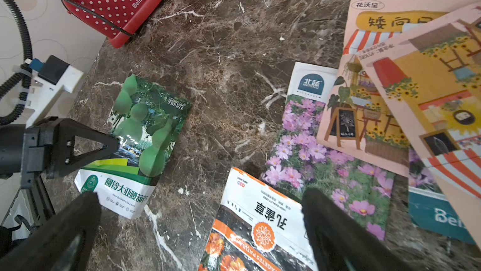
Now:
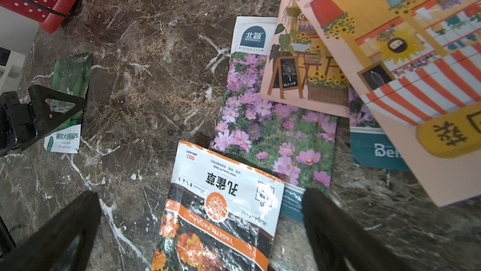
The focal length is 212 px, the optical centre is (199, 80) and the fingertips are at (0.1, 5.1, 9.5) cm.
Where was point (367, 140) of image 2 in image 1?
[426, 203]
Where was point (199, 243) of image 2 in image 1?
[242, 267]
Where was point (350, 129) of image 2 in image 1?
[408, 188]
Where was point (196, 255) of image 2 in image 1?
out of view
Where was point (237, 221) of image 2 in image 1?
[283, 255]
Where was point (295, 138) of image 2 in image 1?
[349, 186]
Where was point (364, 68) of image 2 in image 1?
[427, 133]
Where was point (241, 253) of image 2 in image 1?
out of view
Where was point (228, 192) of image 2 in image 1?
[276, 225]
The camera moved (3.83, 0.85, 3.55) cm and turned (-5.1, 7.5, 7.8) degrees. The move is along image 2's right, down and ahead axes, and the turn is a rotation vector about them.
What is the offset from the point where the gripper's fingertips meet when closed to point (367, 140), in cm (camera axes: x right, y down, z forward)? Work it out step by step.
In image 1: (426, 203)
Lens distortion: small
Without the rotation = (426, 203) rotated by (5.1, -7.5, -7.8) degrees = (378, 142)
Disparity in x = 378 - 367 = 11 px
Pixels from centre = 378 - 199 = 179 px
Depth = (focal length * move right - pixels from centre * move ahead) / disparity = (212 * 3.83 - 179 * 3.55) / 11 = (811.96 - 635.45) / 11 = 176.51 / 11 = 16.0 cm
Right of the camera ≈ 12.7 cm
Down from the camera ≈ 4.3 cm
From the fingertips = (right, down, depth) - fingertips = (12.7, 4.3, 16.0) - (0.1, 5.1, 9.5) = (12.6, -0.8, 6.5) cm
Between the fingers? no
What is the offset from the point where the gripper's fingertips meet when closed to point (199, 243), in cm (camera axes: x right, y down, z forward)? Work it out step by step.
In image 1: (242, 267)
Lens distortion: small
Without the rotation = (242, 267) rotated by (5.1, -7.5, -7.8) degrees = (233, 227)
Disparity in x = 233 - 199 = 34 px
Pixels from centre = 233 - 199 = 34 px
Depth = (focal length * move right - pixels from centre * move ahead) / disparity = (212 * 3.83 - 34 * 3.55) / 34 = (811.96 - 120.7) / 34 = 691.26 / 34 = 20.3 cm
Right of the camera ≈ 0.0 cm
Down from the camera ≈ 14.5 cm
From the fingertips = (right, down, depth) - fingertips = (0.0, 14.5, 20.3) - (0.1, 5.1, 9.5) = (-0.1, 9.4, 10.8) cm
Between the fingers? no
